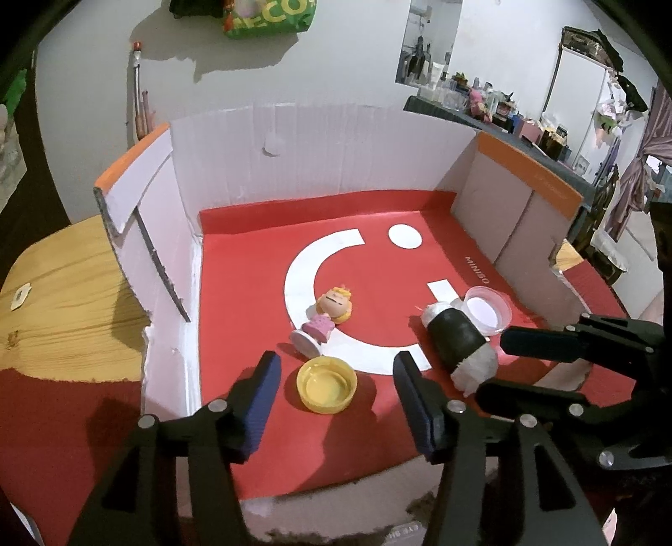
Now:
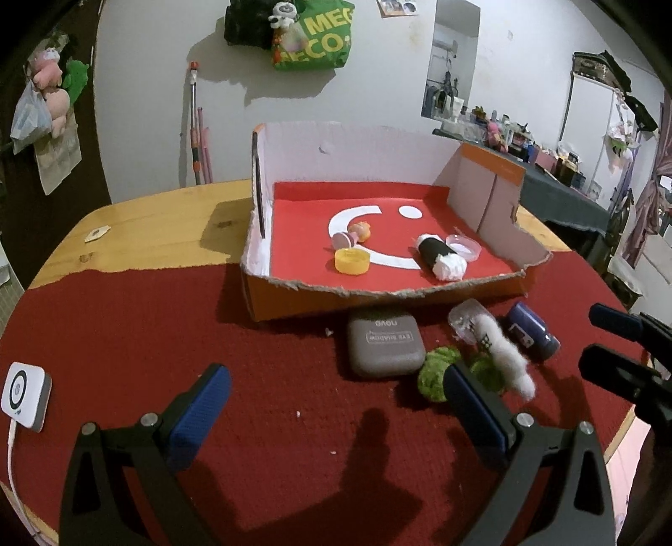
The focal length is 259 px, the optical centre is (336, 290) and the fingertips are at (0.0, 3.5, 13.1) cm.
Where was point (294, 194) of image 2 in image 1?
[232, 224]
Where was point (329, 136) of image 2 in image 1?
[276, 128]
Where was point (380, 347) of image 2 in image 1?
out of view
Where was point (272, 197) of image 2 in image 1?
[200, 232]
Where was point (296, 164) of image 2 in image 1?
[229, 177]
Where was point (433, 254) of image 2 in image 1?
[452, 346]
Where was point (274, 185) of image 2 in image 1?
[199, 216]
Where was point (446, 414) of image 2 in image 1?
out of view
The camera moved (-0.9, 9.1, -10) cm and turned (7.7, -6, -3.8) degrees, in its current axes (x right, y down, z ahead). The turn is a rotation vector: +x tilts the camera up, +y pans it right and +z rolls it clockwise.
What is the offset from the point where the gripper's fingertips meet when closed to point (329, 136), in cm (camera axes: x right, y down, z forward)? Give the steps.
Same point in image 1: (276, 128)
Lens distortion: too large to triangulate
Estimated depth ≈ 27.9 cm
Right of the camera ≈ -1.0 cm
Down from the camera ≈ -19.0 cm
Offset = (right, down, depth) - fingertips = (-1.0, -19.0, 27.9) - (0.0, 3.5, 13.1) = (-1.0, -22.5, 14.8) cm
Between the fingers? no
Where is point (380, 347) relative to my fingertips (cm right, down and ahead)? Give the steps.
Same point in image 1: out of view, so can't triangulate
Estimated depth ≈ 15.1 cm
Right of the camera = (x - centre x) * depth / focal length = (380 - 336) * 15.1 / 259 = 2.6 cm
Down from the camera = (y - centre y) * depth / focal length = (347 - 290) * 15.1 / 259 = 3.3 cm
Offset = (right, down, depth) - fingertips = (2.6, 3.3, 15.1) - (0.0, 3.5, 13.1) = (2.6, -0.2, 2.0) cm
Between the fingers? no
